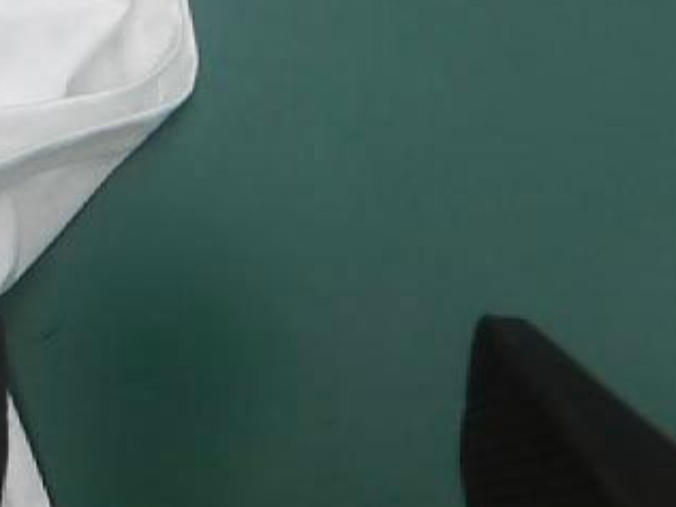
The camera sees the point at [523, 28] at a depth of 34.2 cm.
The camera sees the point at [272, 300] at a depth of 32.5 cm.
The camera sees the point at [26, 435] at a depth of 31.2 cm.
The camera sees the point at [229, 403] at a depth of 32.2 cm.
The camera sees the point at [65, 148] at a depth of 28.6 cm.
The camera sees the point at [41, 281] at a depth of 31.4 cm.
